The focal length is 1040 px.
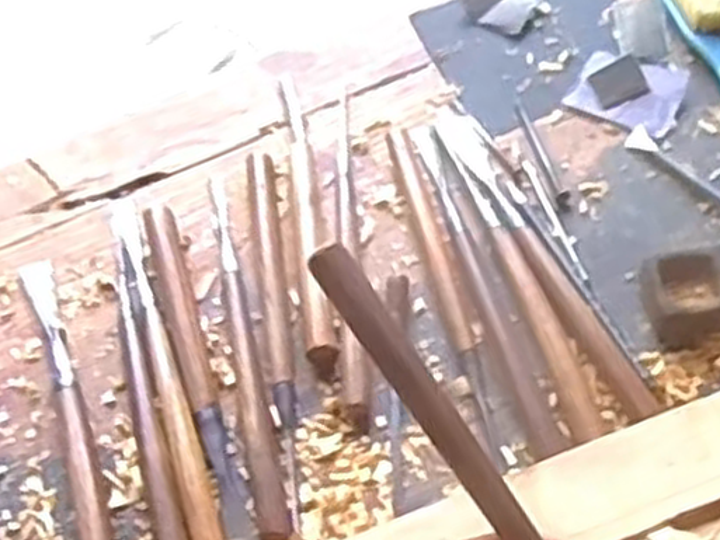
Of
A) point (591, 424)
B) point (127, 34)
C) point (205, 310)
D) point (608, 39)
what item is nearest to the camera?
point (591, 424)

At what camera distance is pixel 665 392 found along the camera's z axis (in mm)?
580

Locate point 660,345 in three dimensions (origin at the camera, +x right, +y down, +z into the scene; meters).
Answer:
(0.176, 0.044, 0.601)

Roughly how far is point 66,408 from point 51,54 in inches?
39.59

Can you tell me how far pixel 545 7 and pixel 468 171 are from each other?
0.16 meters

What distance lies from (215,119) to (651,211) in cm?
29.9

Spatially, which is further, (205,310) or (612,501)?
(205,310)

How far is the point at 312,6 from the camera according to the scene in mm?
1499

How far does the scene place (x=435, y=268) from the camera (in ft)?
2.08

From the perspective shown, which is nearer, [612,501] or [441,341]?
[612,501]

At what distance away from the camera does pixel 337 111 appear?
28.25 inches

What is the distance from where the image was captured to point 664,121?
2.259 ft

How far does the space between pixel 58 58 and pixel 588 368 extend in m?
1.11

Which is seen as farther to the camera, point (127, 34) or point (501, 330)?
point (127, 34)

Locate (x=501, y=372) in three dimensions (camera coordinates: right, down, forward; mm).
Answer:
(81, 58, 589)

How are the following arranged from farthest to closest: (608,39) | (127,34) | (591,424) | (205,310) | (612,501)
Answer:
(127,34)
(608,39)
(205,310)
(591,424)
(612,501)

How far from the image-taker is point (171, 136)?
72.1cm

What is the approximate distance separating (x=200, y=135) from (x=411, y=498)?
0.30 metres

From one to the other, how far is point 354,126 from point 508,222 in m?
0.13

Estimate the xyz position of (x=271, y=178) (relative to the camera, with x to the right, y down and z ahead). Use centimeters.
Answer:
(-5.6, -5.8, 67.8)

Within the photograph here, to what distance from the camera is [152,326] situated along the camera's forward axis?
0.63m

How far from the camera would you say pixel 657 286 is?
0.59 metres

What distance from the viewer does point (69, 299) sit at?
0.65 m
